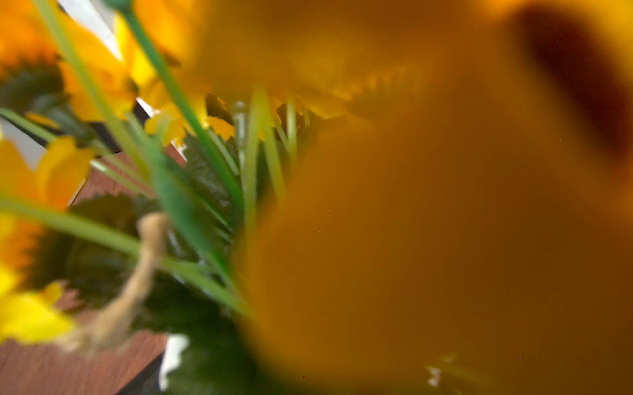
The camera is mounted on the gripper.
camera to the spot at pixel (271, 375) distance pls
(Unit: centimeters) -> 6.4 centimeters
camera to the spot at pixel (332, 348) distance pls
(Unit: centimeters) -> 7.7 centimeters
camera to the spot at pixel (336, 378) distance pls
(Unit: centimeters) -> 7.1 centimeters
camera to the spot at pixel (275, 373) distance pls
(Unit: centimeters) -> 6.5 centimeters
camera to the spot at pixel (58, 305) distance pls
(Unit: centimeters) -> 7.0 centimeters
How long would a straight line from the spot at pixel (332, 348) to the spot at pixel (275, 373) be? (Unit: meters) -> 0.021 meters
